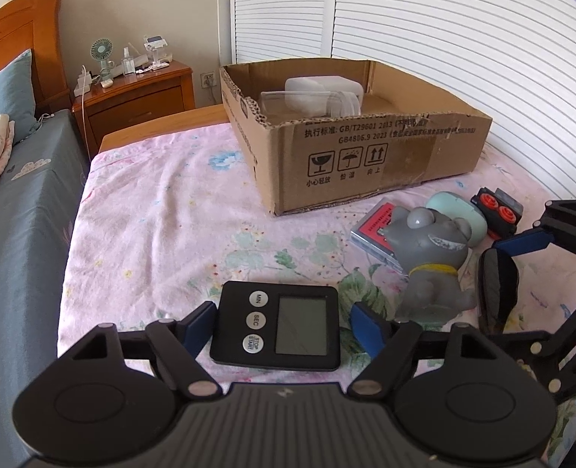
Operator: How far does the camera sit from the spot at pixel [184, 51]? Measure in inches. Round it. Tell me briefly.
Robot: The depth of the spot at pixel [184, 51] is 44 in.
Operator: Distance of the spot at pixel [271, 235] from the lens? Measure in inches. Round it. Answer in a sentence.
Robot: From where the picture was taken, the spot at pixel [271, 235] is about 8 in away.
Operator: How far is the spot at pixel [446, 150] away from the spot at pixel [184, 51]? Measure in inches. Round it. Answer in a sentence.
Robot: Measured point to point, the spot at pixel [446, 150] and the spot at pixel [184, 51] are 55 in apart.
Operator: between the spot at pixel [494, 100] and the spot at pixel [446, 150] which is further from camera
Answer in a sentence.
Robot: Between the spot at pixel [446, 150] and the spot at pixel [494, 100], the one that lies farther from the camera is the spot at pixel [494, 100].
Operator: is the spot at pixel [463, 214] further away than 10 in from cam
Reply YES or NO.
Robot: NO.
Operator: If I'm looking through this camera, how far away is the spot at pixel [199, 347]? Measure in inches. Round it. Answer in a sentence.
Robot: The distance between the lens and the spot at pixel [199, 347] is 5 in.
